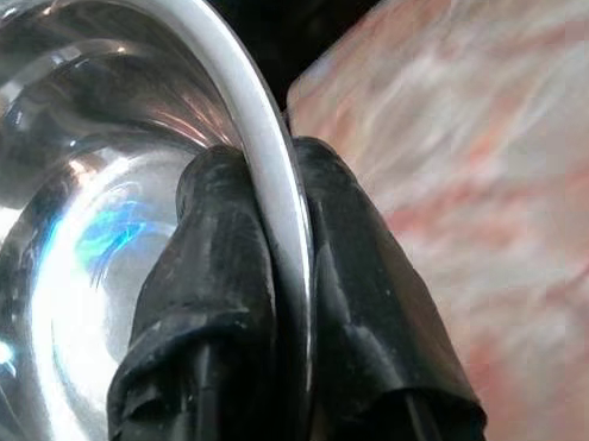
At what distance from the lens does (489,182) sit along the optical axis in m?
0.338

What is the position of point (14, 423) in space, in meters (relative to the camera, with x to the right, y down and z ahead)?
(-0.083, 0.060, 0.135)

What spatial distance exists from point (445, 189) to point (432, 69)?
231mm

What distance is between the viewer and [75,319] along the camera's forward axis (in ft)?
0.462

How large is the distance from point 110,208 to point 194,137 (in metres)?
0.040

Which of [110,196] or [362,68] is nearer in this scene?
[110,196]

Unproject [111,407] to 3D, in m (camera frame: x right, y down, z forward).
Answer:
(-0.024, 0.024, 0.061)

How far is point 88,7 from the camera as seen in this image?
3.90 inches

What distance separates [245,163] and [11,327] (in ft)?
0.379

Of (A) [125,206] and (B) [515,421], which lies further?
(B) [515,421]

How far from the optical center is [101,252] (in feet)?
0.460

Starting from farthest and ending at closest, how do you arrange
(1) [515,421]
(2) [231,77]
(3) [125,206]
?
1. (1) [515,421]
2. (3) [125,206]
3. (2) [231,77]

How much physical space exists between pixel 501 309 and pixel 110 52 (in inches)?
8.87

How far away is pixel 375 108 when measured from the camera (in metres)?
0.598

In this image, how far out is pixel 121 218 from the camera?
138 millimetres

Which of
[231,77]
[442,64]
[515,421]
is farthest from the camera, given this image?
[442,64]

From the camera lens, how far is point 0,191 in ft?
0.460

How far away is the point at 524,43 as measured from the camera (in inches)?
17.27

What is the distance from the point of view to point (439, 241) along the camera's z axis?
0.332 metres

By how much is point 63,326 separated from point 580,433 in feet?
0.632

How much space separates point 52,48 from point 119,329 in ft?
0.254

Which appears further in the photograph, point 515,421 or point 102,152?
point 515,421

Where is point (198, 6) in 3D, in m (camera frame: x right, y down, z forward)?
(-0.016, -0.035, 0.077)
